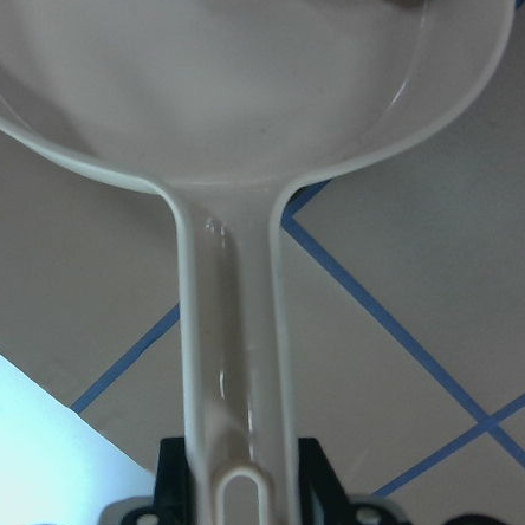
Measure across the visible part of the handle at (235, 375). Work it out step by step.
Actual span: about 2.8 cm
Opposite edges: (183, 379), (287, 372)
Apparent span = sqrt((287 - 183)^2 + (379 - 372)^2) = 104 px
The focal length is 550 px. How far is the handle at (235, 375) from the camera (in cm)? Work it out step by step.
Depth = focal length * actual span / apparent span = 550 * 2.8 / 104 = 14.8 cm
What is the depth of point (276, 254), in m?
0.154
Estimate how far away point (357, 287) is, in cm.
39.0
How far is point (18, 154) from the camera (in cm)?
37.1
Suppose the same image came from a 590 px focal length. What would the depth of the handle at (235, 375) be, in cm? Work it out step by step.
Depth = focal length * actual span / apparent span = 590 * 2.8 / 104 = 15.9 cm
